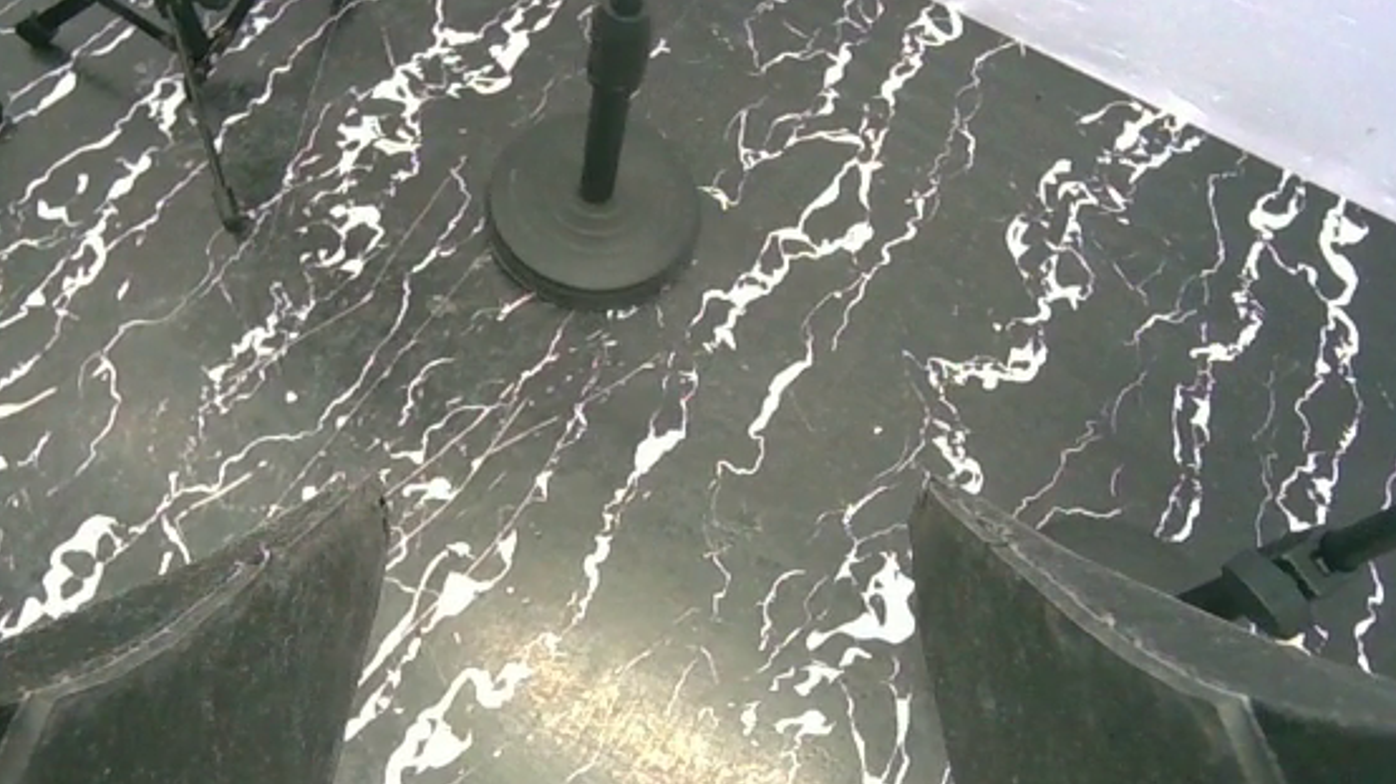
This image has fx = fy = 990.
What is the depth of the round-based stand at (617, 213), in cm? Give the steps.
Physical span ≈ 10.6 cm
Edge pixels: (487, 213), (699, 213)
Span in pixels = 699 − 487 = 212 px
Distance from the camera = focal length × physical span ÷ span in pixels = 990 × 10.6 ÷ 212 = 49.5 cm
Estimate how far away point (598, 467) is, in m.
0.454
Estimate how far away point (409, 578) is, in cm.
42.5
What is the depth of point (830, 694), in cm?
41.9
